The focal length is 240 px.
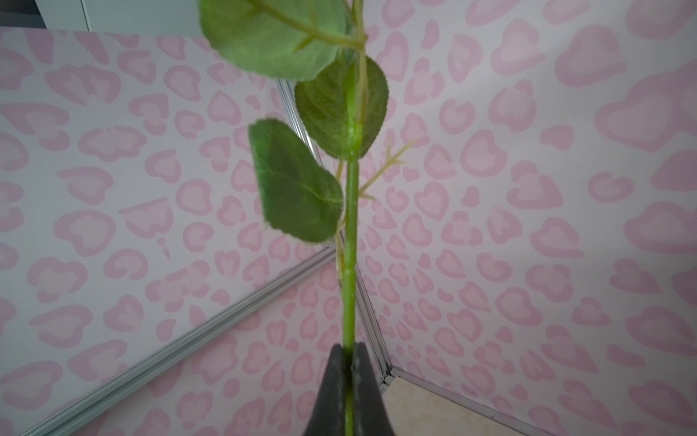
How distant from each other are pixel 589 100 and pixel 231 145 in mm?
629

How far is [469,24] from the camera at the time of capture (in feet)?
1.190

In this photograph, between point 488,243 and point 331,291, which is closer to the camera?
point 488,243

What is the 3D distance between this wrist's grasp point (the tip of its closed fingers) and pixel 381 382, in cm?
77.1

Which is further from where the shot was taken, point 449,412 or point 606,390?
point 449,412

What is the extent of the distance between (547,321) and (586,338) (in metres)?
0.049

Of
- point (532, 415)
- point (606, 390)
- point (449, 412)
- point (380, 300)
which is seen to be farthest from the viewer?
point (380, 300)

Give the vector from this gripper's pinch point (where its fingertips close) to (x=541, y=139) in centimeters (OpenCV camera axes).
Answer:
(28.0, -15.8, 25.3)

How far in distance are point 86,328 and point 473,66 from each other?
731mm

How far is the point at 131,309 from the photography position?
43.1 centimetres

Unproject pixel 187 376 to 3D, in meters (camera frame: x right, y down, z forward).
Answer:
(-0.308, 0.284, 0.471)

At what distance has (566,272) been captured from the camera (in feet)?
1.226

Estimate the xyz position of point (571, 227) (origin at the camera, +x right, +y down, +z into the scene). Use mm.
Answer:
(328, 11, 353)

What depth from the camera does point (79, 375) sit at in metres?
0.384

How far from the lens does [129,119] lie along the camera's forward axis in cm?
45.6

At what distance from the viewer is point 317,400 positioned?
0.221 feet

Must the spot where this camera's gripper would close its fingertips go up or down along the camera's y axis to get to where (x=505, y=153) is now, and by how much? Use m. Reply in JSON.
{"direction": "up", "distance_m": 0.148}

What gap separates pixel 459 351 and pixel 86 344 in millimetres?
712

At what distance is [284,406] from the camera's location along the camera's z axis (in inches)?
22.93

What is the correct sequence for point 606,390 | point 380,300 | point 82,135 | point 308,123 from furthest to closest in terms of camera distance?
point 380,300 > point 82,135 > point 606,390 > point 308,123

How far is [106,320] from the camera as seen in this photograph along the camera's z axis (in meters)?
0.410

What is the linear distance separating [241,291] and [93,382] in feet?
0.827

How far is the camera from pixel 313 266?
63.3 cm

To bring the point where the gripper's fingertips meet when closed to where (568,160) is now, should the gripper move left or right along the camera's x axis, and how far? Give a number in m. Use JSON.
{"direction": "right", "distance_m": 0.307}

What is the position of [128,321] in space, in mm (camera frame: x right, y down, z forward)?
(-384, 167, 427)

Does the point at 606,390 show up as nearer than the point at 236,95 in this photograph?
Yes

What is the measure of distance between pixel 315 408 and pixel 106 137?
0.589 m
